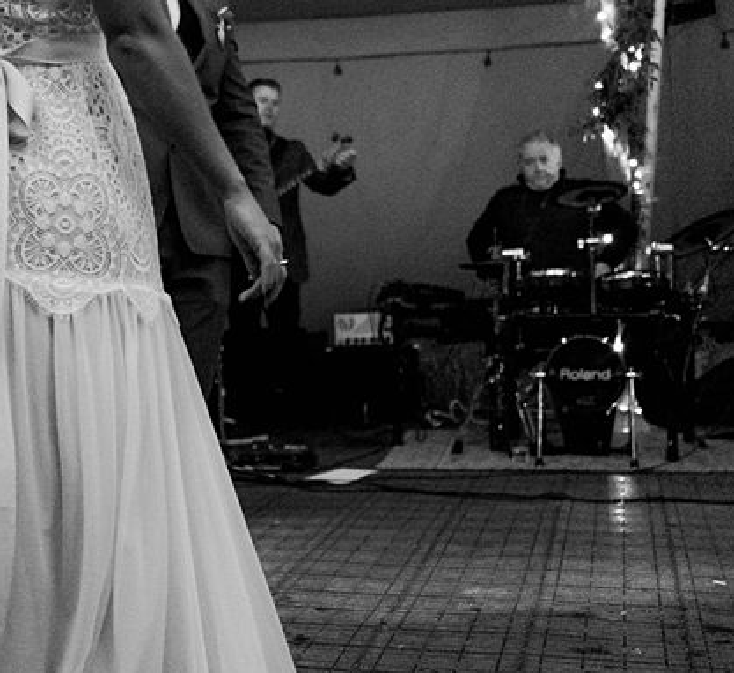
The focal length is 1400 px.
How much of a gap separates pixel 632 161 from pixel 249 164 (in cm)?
476

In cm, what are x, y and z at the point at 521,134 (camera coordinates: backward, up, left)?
(-923, 134, -103)

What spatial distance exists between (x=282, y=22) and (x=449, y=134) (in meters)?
1.39

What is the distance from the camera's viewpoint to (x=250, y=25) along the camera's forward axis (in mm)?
9499

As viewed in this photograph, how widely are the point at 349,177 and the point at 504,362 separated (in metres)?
1.30

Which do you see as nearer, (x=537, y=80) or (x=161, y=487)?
(x=161, y=487)

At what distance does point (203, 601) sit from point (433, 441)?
18.1ft

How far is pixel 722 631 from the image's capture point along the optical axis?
303cm

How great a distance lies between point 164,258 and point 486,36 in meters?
6.55

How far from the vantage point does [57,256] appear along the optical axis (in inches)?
67.7

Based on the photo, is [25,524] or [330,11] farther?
[330,11]

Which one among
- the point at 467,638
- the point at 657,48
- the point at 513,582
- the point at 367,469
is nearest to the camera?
the point at 467,638

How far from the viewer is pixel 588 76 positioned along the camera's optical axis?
9055 mm

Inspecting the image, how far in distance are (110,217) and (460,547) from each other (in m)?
2.56

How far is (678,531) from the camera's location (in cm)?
431

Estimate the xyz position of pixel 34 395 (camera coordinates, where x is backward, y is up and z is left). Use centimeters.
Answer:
(-170, -7, 40)

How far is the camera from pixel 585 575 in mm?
3662

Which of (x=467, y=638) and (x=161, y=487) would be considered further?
(x=467, y=638)

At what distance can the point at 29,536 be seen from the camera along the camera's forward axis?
5.43 ft

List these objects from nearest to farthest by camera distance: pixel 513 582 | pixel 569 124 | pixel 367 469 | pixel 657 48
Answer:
pixel 513 582
pixel 367 469
pixel 657 48
pixel 569 124

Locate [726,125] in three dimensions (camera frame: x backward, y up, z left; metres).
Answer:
(-8.78, 1.33, -2.27)

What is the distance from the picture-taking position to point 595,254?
21.1ft

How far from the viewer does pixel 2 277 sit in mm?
1698
